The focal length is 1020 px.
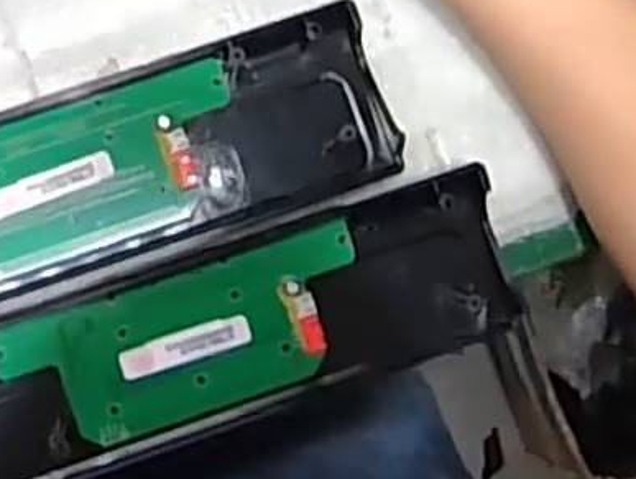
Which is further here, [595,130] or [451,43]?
[451,43]

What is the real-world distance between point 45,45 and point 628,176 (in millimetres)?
221

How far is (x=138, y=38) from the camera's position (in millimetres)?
389

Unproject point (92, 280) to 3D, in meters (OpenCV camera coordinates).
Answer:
(-0.084, 0.015, 0.373)

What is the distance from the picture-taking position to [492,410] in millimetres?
1183

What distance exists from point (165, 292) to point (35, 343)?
5.1cm

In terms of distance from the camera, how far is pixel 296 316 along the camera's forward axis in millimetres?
380

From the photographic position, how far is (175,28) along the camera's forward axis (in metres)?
0.391

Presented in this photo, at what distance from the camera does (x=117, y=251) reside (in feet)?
1.229

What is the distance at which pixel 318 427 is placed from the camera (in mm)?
584

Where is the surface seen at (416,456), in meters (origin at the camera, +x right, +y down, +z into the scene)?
(0.055, 0.124, 0.597)

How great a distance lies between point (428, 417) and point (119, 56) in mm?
325

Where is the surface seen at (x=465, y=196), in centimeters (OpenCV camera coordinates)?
(5.5, -1.6, 39.4)

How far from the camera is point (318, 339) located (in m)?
0.380

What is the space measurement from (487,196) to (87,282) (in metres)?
0.158

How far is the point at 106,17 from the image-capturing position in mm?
388

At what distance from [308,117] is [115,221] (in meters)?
0.084

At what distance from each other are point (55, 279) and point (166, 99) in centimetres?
7.8

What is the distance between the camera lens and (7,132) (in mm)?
371
